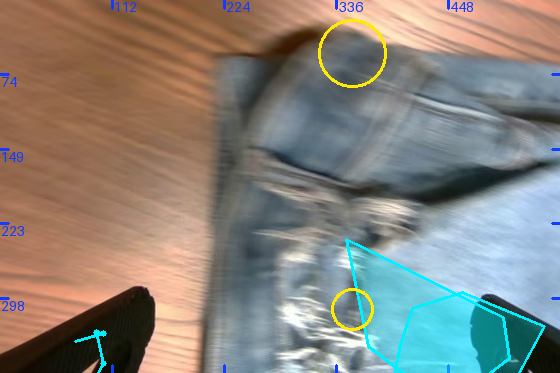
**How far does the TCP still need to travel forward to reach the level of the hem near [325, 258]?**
98 millimetres.

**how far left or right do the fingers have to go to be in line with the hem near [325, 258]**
Right 7 millimetres.

